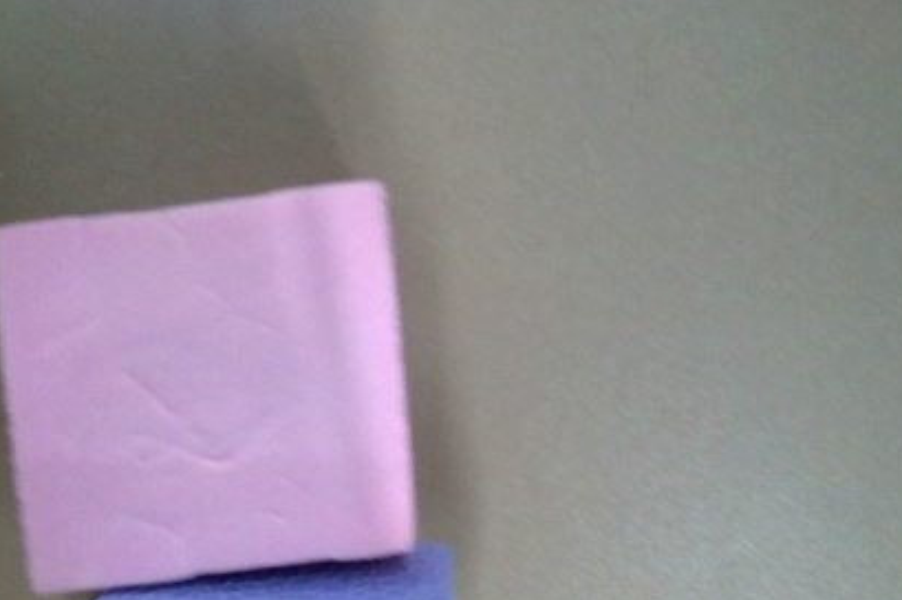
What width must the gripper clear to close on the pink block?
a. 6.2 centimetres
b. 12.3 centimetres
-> a. 6.2 centimetres
